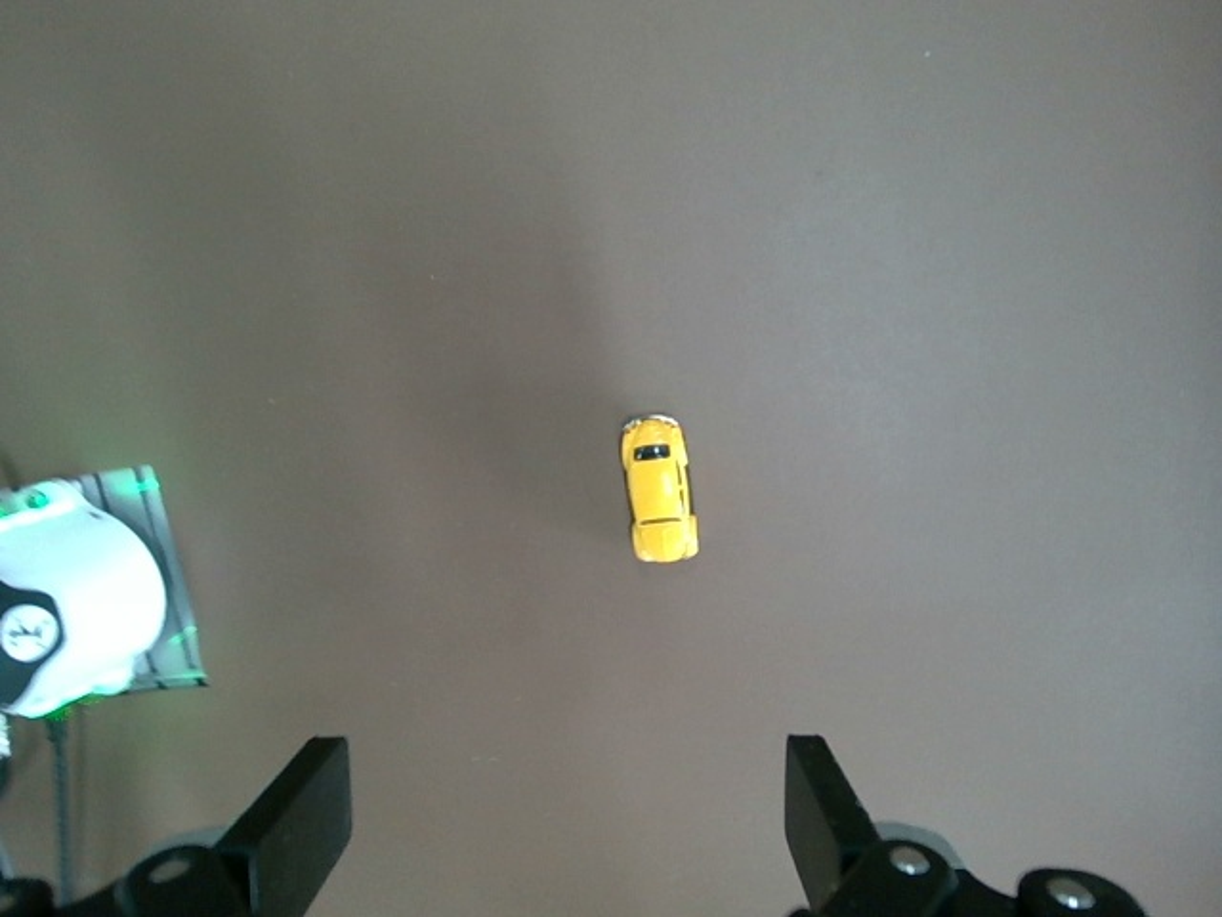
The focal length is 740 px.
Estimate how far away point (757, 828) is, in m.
0.598
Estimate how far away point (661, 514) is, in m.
0.520
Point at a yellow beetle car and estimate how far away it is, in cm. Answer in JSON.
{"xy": [652, 444], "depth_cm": 51.9}
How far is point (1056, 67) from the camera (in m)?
0.467
